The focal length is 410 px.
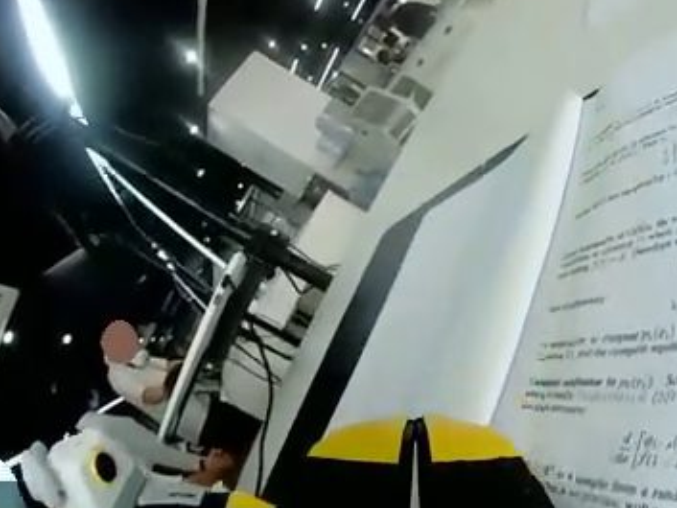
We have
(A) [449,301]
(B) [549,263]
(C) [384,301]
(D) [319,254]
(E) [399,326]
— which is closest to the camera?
(B) [549,263]

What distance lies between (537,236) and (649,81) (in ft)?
0.252

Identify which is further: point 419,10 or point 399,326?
point 419,10

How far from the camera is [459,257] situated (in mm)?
211

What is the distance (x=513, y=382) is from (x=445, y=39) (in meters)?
2.536

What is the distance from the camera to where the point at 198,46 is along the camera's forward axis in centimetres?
359.8

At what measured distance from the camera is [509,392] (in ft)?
0.362

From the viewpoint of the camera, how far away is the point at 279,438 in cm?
38.2

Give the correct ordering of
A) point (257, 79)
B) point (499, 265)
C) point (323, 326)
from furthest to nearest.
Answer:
point (257, 79) > point (323, 326) > point (499, 265)

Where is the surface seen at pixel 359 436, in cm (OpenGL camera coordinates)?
(0.4, -4.6, -9.5)

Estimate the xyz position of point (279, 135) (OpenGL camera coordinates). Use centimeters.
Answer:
(-68.6, 130.5, -434.1)

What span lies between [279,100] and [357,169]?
4.329 feet

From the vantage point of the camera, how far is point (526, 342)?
0.115m

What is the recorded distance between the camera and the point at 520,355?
0.377ft

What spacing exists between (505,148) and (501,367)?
0.168 metres

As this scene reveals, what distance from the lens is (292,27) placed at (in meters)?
4.616

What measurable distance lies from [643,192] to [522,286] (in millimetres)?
56

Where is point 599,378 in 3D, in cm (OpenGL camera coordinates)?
(6.1, -3.1, -7.8)

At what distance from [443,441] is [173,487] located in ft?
0.879

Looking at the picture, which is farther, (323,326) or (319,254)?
(319,254)

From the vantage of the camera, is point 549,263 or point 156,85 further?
point 156,85

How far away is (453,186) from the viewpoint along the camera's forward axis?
0.968 ft

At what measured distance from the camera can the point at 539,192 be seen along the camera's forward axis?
15.6cm
